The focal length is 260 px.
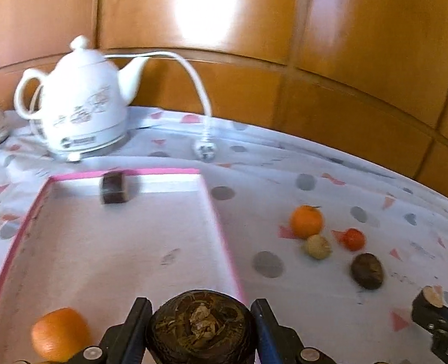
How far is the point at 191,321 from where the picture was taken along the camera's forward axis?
86 millimetres

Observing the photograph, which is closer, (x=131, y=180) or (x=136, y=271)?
(x=136, y=271)

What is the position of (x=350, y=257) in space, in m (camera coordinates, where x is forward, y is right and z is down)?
(0.266, 0.151, 0.081)

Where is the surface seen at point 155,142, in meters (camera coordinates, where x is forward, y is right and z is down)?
(0.417, -0.112, -0.068)

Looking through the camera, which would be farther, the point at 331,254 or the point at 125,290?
the point at 331,254

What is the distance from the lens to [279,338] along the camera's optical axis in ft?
0.25

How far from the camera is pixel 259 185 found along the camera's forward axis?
1.108ft

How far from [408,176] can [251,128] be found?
0.41 meters

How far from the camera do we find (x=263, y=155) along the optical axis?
0.44 m

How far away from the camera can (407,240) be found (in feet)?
1.08

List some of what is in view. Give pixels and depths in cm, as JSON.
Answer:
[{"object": "worktop", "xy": [286, 179], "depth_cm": 36.4}, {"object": "tomato", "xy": [353, 238], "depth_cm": 27.3}, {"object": "white electric kettle", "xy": [79, 111], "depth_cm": 31.7}, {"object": "pale round fruit", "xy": [317, 246], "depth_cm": 24.5}, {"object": "rough dark brown fruit", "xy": [201, 337], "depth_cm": 8.1}, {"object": "mandarin", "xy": [306, 220], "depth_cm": 26.4}]

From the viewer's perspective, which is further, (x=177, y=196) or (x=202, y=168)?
(x=202, y=168)

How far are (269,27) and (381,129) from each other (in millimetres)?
301

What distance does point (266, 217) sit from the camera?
29.0 cm

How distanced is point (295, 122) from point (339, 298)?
0.36 m

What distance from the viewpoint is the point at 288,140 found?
485 mm

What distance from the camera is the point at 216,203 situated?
0.29 metres

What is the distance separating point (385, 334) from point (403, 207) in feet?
0.89
